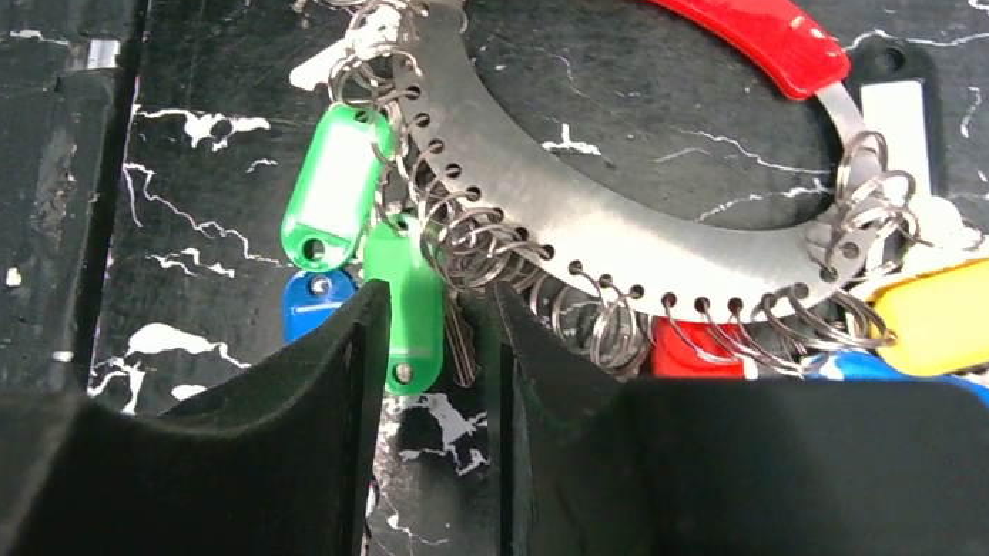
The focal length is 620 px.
(1) If the image gets a direction arrow showing which way the red tag at pixel (676,359) must move to reach the gripper, does it point left or right?
Solution: left
(2) Suppose the robot spins its wrist half a turn around the camera's viewing axis. Would the blue tag at pixel (315,295) then appear right or left of the red tag at pixel (676,359)?
Solution: right
